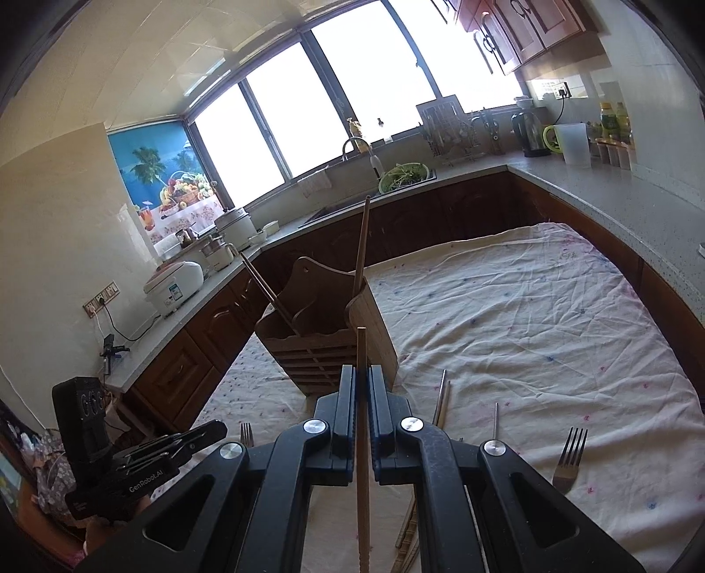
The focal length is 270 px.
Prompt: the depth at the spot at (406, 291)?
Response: 53 cm

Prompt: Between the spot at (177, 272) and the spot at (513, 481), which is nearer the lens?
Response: the spot at (513, 481)

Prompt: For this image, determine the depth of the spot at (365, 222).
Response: 28 cm

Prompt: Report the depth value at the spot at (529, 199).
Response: 86 cm

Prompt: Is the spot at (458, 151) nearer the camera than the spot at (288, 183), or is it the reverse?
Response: the spot at (458, 151)

